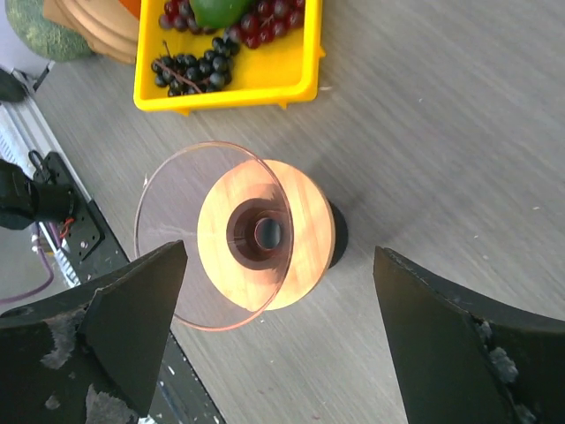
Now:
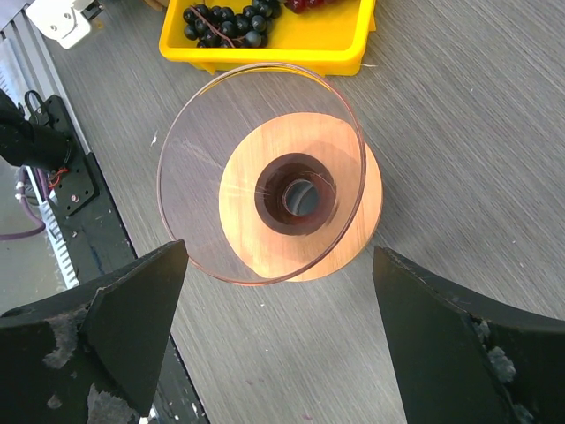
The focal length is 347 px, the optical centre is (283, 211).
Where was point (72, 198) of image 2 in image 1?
[82, 244]
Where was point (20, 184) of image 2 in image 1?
[35, 237]
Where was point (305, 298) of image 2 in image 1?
[298, 310]
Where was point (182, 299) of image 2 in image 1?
[191, 324]
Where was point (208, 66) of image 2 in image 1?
[182, 111]
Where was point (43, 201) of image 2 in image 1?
[57, 250]
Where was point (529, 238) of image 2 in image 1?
[489, 231]
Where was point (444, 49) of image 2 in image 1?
[391, 64]
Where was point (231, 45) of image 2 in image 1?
[197, 90]
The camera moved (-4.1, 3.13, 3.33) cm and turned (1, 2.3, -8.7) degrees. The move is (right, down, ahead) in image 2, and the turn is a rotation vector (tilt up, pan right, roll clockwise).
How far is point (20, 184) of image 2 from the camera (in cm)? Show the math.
In image 1: (35, 237)
Lens distortion: small
Without the rotation = (35, 237) rotated by (-1, -2.3, 8.7) degrees = (12, 204)
Disparity in y = 204 - 184 = 20 px
Pixels from centre = 204 - 211 = -7 px
Depth = (focal length * move down - pixels from centre * move ahead) / disparity = (347 * 3.13 - (-7) * 3.33) / 20 = (1086.11 - (-23.31)) / 20 = 1109.42 / 20 = 55.5 cm
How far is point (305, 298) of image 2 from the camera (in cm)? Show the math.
In image 1: (298, 310)
Lens distortion: small
Without the rotation = (298, 310) rotated by (-1, -2.3, 8.7) degrees = (268, 317)
Disparity in x = 268 - 305 = -37 px
Pixels from centre = 268 - 283 = -15 px
Depth = (focal length * move right - pixels from centre * move ahead) / disparity = (347 * (-4.1) - (-15) * 3.33) / (-37) = (-1422.7 - (-49.95)) / (-37) = -1372.75 / (-37) = 37.1 cm
